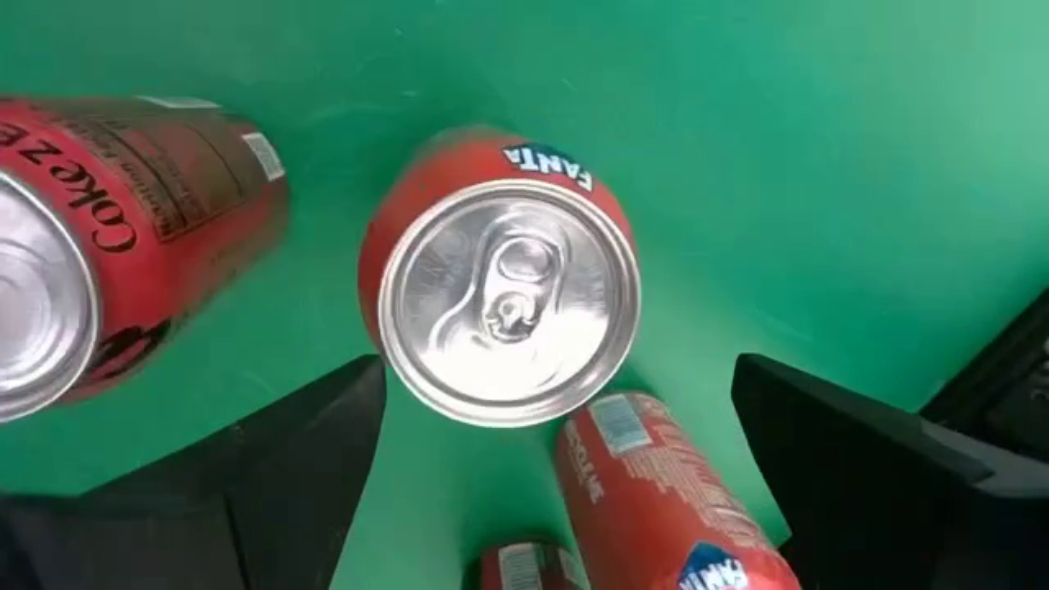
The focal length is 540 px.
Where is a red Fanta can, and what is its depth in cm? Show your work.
Position in the image: (499, 304)
Endpoints: (381, 206), (622, 361)
Apparent span = sqrt((622 - 381)**2 + (361 - 206)**2) = 287 px
Physical span ~ 6.3 cm
Depth = focal length * physical span / apparent span = 540 * 6.3 / 287 = 11.9 cm
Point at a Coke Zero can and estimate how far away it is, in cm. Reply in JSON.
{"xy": [113, 230], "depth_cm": 10.1}
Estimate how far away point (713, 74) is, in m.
0.22
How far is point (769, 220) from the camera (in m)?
0.24
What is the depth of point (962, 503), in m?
0.06
